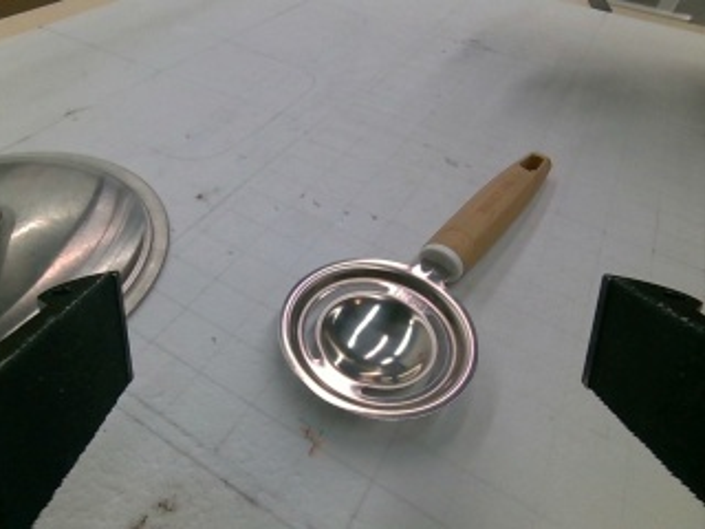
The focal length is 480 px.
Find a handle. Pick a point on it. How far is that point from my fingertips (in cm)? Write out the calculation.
Where the fingertips would meet: at (349, 296), depth: about 11.4 cm
Handle: at (472, 230), depth: about 21.0 cm
Ahead = object depth - fingertip depth = 21.0 - 11.4 = 9.6 cm
Right of the fingertips: about 6.2 cm
Down from the fingertips: about -2.3 cm
Total distance = sqrt(ahead^2 + right^2 + down^2) = sqrt(9.6^2 + 6.2^2 + (-2.3)^2) = 11.7 cm
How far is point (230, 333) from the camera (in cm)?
18.5
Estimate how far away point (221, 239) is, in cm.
22.3
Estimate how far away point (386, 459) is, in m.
0.155
